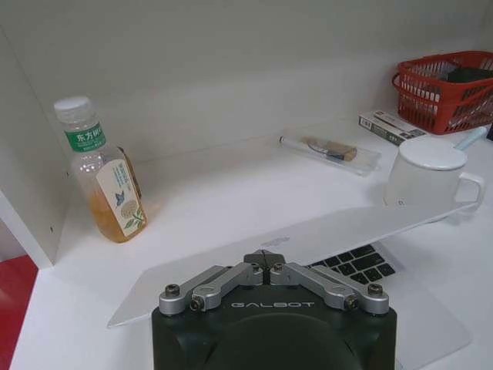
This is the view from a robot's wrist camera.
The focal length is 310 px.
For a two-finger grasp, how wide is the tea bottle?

2.6 inches

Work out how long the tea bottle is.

8.0 inches

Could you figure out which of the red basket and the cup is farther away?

The red basket

